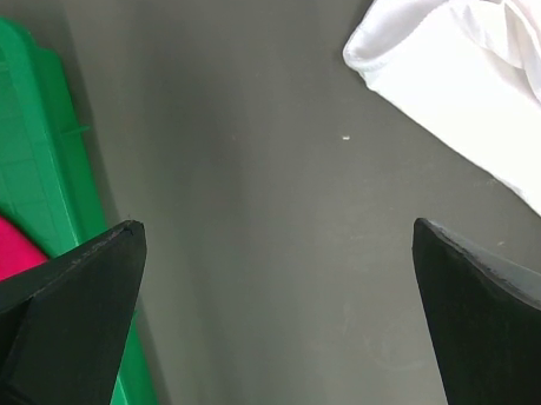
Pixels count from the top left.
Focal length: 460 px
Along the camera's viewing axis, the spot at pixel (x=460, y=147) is 27 centimetres out.
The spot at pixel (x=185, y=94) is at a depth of 27 centimetres.
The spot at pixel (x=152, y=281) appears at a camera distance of 31 centimetres.
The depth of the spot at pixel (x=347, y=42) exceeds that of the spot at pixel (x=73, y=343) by 16 centimetres.
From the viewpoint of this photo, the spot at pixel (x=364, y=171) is 28 centimetres away.
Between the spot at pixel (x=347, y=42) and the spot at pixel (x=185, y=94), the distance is 10 centimetres.
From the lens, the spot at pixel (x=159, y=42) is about 27 centimetres away.
